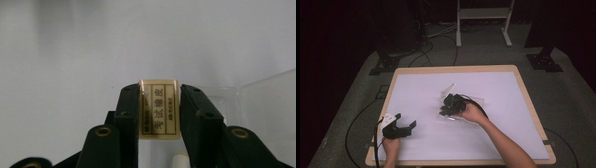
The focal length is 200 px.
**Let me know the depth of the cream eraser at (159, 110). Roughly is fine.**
9 cm

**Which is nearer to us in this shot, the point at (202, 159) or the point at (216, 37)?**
the point at (202, 159)

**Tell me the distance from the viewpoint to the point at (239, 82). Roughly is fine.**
19 cm

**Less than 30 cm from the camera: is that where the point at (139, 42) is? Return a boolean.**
true

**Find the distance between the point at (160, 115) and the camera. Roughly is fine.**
9 cm

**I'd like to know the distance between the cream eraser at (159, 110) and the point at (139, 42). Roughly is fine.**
13 cm

